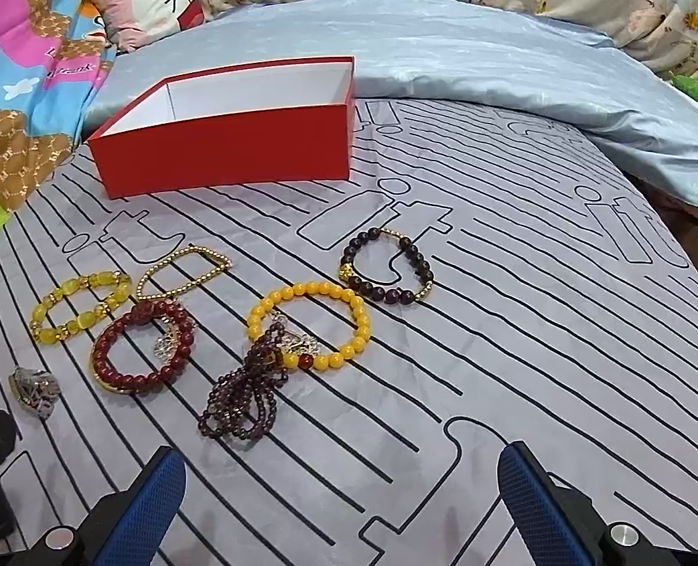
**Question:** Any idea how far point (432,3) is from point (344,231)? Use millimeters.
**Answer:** My estimate is 1063 mm.

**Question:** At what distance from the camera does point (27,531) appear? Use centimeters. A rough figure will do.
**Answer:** Roughly 13 cm.

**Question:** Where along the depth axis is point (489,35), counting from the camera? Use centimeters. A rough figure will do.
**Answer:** The depth is 76 cm.

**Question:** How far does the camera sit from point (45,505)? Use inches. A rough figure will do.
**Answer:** Roughly 6 in from the viewpoint.

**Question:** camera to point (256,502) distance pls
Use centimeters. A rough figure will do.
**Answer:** 15 cm.

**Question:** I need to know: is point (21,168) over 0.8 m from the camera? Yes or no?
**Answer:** no

